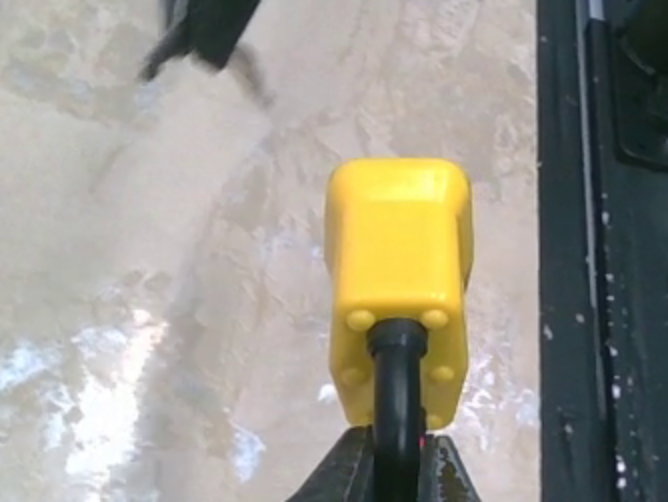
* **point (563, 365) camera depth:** 40 cm
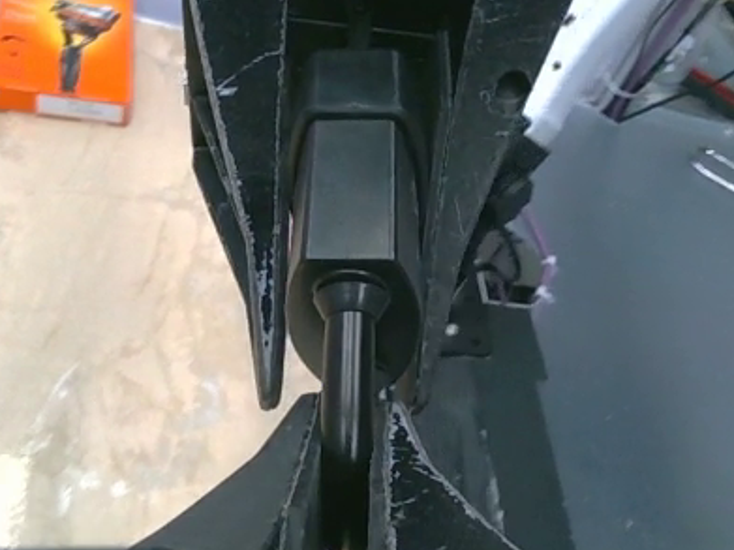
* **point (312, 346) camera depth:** 14 cm
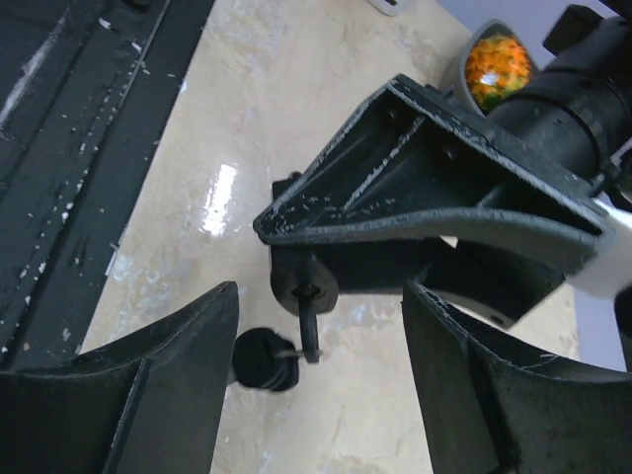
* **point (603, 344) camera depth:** 62 cm
